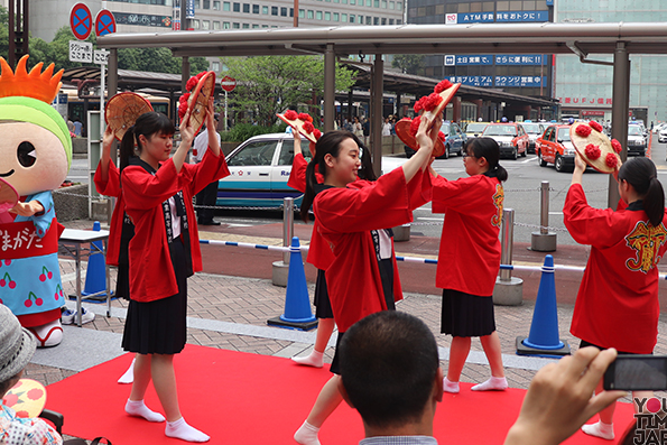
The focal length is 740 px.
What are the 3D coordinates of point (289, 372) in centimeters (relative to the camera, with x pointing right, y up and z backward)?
(-32, -111, -547)

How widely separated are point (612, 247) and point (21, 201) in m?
4.63

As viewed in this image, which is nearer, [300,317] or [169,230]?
[169,230]

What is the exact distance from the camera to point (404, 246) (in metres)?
10.9

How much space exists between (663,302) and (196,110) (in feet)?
19.3

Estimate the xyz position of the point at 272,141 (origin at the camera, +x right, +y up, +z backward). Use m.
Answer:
(-1.11, 1.48, -13.54)

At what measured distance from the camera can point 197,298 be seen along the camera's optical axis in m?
7.76

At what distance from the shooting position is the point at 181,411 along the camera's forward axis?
184 inches

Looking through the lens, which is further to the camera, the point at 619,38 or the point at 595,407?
the point at 619,38

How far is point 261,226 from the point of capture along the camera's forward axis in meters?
12.7

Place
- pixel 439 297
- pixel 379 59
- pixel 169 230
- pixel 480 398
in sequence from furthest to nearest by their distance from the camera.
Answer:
pixel 379 59
pixel 439 297
pixel 480 398
pixel 169 230

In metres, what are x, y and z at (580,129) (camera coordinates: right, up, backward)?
(1.53, 0.58, -4.62)

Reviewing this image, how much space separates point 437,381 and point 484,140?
346 centimetres

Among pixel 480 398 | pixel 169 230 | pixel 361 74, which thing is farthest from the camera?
pixel 361 74

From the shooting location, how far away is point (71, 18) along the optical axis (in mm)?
11417

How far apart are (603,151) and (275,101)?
2326 cm

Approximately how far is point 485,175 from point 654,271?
1.27m

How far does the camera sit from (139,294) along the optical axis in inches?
164

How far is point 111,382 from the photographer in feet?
17.1

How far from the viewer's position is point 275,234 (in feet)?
37.9

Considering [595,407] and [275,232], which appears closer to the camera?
[595,407]

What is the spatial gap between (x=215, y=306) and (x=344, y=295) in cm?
384

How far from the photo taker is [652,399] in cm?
222
